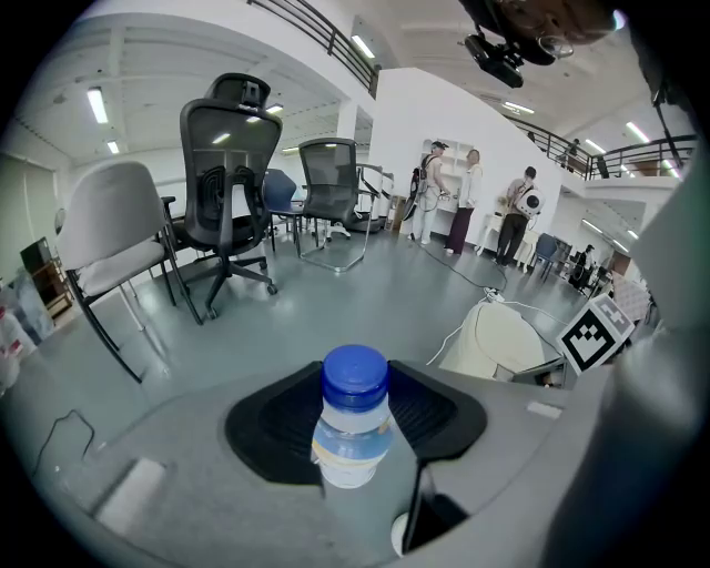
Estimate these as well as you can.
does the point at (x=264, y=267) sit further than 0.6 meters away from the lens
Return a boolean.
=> true
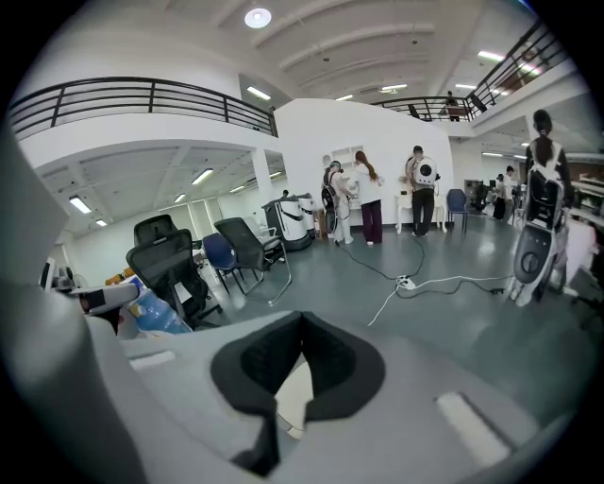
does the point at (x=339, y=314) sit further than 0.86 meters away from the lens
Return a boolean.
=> true
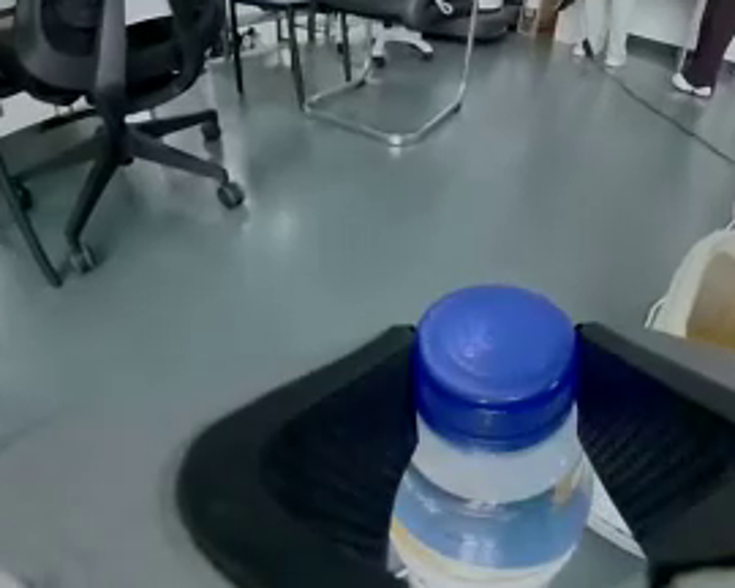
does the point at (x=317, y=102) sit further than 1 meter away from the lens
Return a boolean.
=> true
